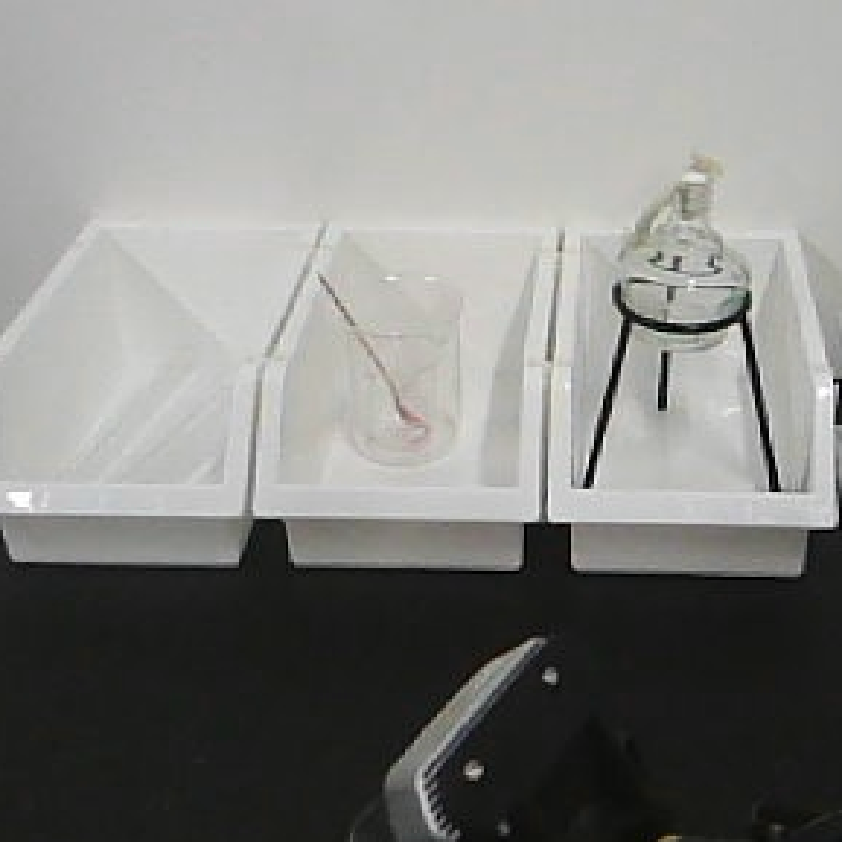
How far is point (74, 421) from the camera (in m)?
0.893
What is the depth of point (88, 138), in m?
0.936
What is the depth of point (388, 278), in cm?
95.4
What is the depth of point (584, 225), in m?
0.947
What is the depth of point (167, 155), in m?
0.939
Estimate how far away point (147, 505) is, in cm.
77.4
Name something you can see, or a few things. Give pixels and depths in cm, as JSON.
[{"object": "red stirring rod", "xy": [415, 418], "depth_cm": 92.1}, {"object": "small glass beaker in bin", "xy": [409, 330], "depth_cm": 96.3}, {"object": "black wire tripod stand", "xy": [741, 321], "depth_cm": 95.9}, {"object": "glass alcohol lamp", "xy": [677, 292], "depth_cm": 83.2}]
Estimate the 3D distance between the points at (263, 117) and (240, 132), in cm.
1.9
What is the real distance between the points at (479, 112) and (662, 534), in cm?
30.0
